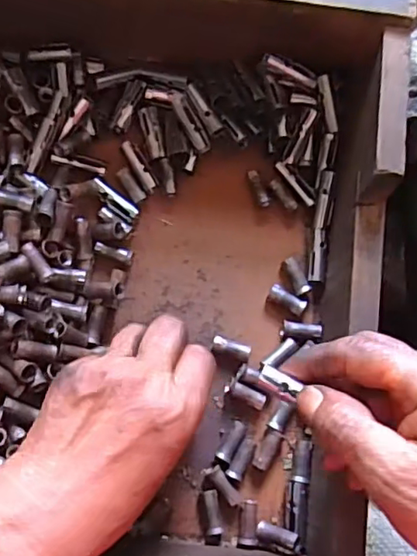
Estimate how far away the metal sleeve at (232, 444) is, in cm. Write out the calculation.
Edge pixels: (242, 421), (219, 464)
Actual size ~ 3.0 cm
Apparent size = sqrt((242 - 219)**2 + (464 - 421)**2) = 49 px
Focal length ~ 580 px
Distance from the camera = focal length * actual size / apparent size = 580 * 3.0 / 49 = 35.5 cm
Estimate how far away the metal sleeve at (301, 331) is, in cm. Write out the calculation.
Edge pixels: (280, 329), (322, 333)
Actual size ~ 2.6 cm
Apparent size = sqrt((322 - 280)**2 + (333 - 329)**2) = 42 px
Distance from the camera = focal length * actual size / apparent size = 580 * 2.6 / 42 = 35.9 cm
